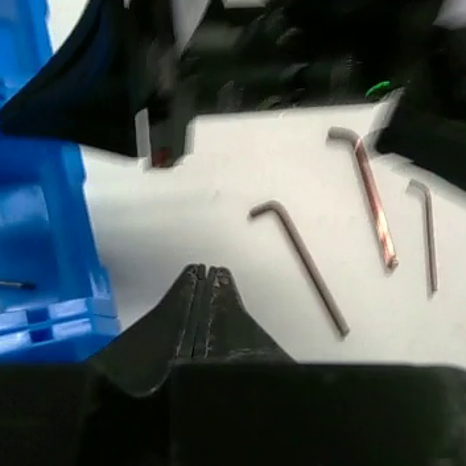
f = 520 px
<question>A person stands in front of the camera, facing it. Which of their hands, left or right, is farther from the hex key at (x=304, y=262)?</question>
<answer>right</answer>
<question>If the hex key at (x=304, y=262) were pushed sideways toward the image's middle, would it go right or left?</question>
<answer>left</answer>
